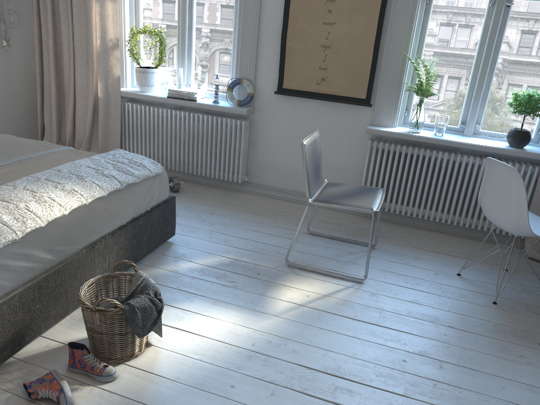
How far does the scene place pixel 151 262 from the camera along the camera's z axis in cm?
285

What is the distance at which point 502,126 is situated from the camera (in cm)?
349

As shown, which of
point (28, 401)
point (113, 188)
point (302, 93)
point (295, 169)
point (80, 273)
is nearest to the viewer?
point (28, 401)

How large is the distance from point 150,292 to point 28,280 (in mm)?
512

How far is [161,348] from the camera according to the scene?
2.13 m

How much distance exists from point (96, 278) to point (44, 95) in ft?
9.26

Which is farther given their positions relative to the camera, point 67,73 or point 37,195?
point 67,73

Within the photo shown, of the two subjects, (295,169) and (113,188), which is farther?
(295,169)

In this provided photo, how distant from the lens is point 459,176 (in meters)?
3.46

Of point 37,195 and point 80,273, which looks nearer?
point 37,195

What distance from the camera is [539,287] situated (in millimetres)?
3000

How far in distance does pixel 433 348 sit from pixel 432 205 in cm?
166

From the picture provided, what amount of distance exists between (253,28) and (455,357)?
2.79 meters

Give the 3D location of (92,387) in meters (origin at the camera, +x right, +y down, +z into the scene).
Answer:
(-0.71, 0.71, 1.87)

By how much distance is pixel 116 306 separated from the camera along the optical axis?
2.09m

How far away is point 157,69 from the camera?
4084 mm

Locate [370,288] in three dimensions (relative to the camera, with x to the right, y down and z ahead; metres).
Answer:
(0.60, 0.46, 2.80)

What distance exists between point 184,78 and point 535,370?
11.1 ft

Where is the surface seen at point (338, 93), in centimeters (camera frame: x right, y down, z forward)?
(53, -91, 363)

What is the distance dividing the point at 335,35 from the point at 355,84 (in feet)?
1.27

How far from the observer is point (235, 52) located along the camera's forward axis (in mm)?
3835

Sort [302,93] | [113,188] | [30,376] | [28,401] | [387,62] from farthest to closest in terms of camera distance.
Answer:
[302,93], [387,62], [113,188], [30,376], [28,401]

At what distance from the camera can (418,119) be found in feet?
11.3
